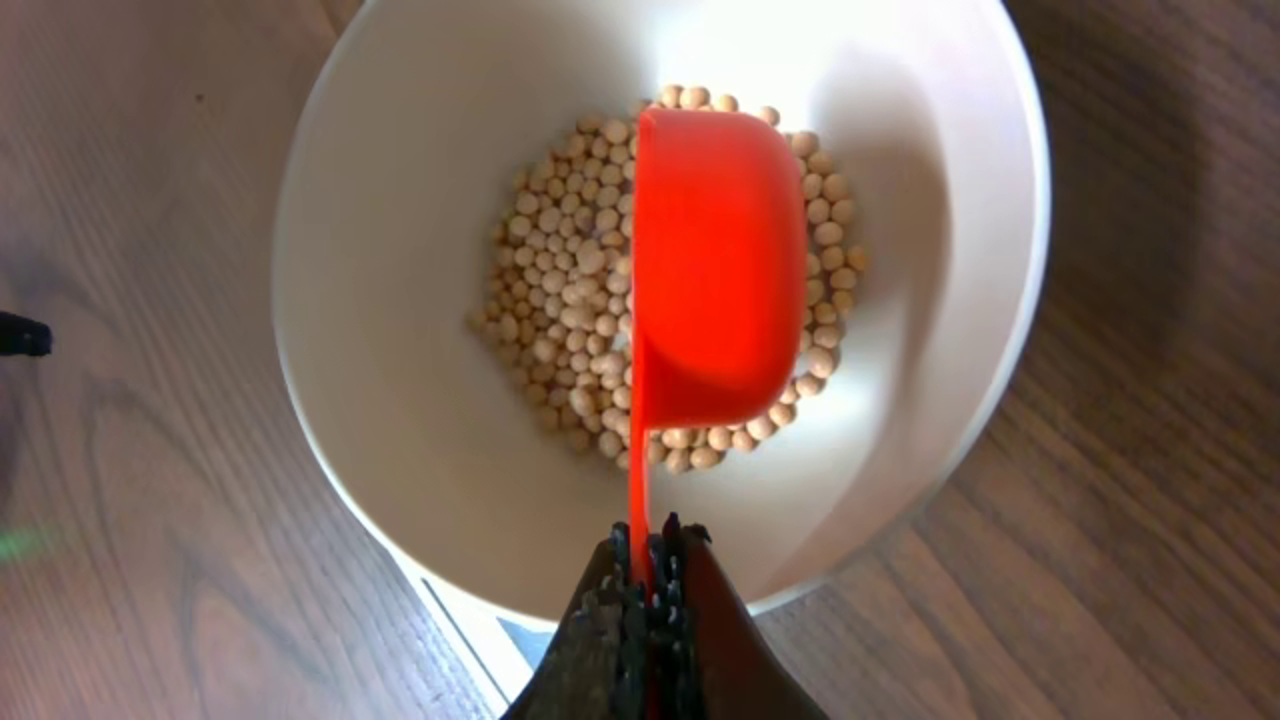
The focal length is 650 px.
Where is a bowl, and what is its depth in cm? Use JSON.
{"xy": [461, 81], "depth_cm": 17.6}
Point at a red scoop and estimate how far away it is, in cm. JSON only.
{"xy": [717, 233], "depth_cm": 10.2}
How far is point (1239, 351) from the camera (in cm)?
17.7
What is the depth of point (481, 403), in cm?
19.0
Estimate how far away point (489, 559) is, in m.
0.145
